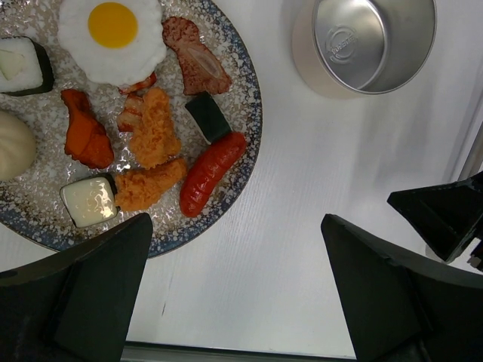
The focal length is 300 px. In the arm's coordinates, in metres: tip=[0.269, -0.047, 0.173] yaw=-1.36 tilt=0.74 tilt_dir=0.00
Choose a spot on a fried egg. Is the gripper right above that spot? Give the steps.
Fried egg: at (113, 38)
Spot straight below the gripper: (214, 183)
Offset right in the image ≈ -0.084 m
Offset up in the image ≈ 0.124 m
Image right, in the arm's axes = (cos(yaw), sin(yaw)) = (cos(-1.36), sin(-1.36)) = (0.209, -0.978)
Image up, in the arm's axes = (-sin(yaw), cos(yaw)) = (0.978, 0.209)
Move = offset right * image right + offset up * image up = -0.084 * (0.209, -0.978) + 0.124 * (0.978, 0.209) = (0.104, 0.108) m
Target = tip + move = (0.269, -0.047) + (0.104, 0.108) = (0.373, 0.061) m
Distance to move = sqrt(0.104^2 + 0.108^2) = 0.150 m
Lined up (within 0.02 m)? 0.150 >= 0.02, so no
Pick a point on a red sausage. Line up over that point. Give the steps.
Red sausage: at (222, 154)
Spot straight below the gripper: (214, 183)
Offset right in the image ≈ 0.007 m
Offset up in the image ≈ 0.026 m
Image right, in the arm's axes = (cos(yaw), sin(yaw)) = (cos(-1.36), sin(-1.36)) = (0.209, -0.978)
Image up, in the arm's axes = (-sin(yaw), cos(yaw)) = (0.978, 0.209)
Move = offset right * image right + offset up * image up = 0.007 * (0.209, -0.978) + 0.026 * (0.978, 0.209) = (0.027, -0.001) m
Target = tip + move = (0.269, -0.047) + (0.027, -0.001) = (0.296, -0.048) m
Distance to move = sqrt(0.027^2 + (-0.001)^2) = 0.027 m
Lined up before the move (within 0.02 m)? 0.027 >= 0.02, so no
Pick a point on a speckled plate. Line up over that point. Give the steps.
Speckled plate: at (32, 210)
Spot straight below the gripper: (214, 183)
Offset right in the image ≈ -0.167 m
Offset up in the image ≈ -0.027 m
Image right, in the arm's axes = (cos(yaw), sin(yaw)) = (cos(-1.36), sin(-1.36)) = (0.209, -0.978)
Image up, in the arm's axes = (-sin(yaw), cos(yaw)) = (0.978, 0.209)
Move = offset right * image right + offset up * image up = -0.167 * (0.209, -0.978) + (-0.027) * (0.978, 0.209) = (-0.061, 0.158) m
Target = tip + move = (0.269, -0.047) + (-0.061, 0.158) = (0.208, 0.111) m
Distance to move = sqrt((-0.061)^2 + 0.158^2) = 0.169 m
Lined up before the move (within 0.02 m)? 0.169 >= 0.02, so no
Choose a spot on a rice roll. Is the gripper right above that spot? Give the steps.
Rice roll: at (26, 68)
Spot straight below the gripper: (214, 183)
Offset right in the image ≈ -0.152 m
Offset up in the image ≈ 0.096 m
Image right, in the arm's axes = (cos(yaw), sin(yaw)) = (cos(-1.36), sin(-1.36)) = (0.209, -0.978)
Image up, in the arm's axes = (-sin(yaw), cos(yaw)) = (0.978, 0.209)
Move = offset right * image right + offset up * image up = -0.152 * (0.209, -0.978) + 0.096 * (0.978, 0.209) = (0.062, 0.169) m
Target = tip + move = (0.269, -0.047) + (0.062, 0.169) = (0.331, 0.122) m
Distance to move = sqrt(0.062^2 + 0.169^2) = 0.180 m
Lined up (within 0.02 m)? 0.180 >= 0.02, so no
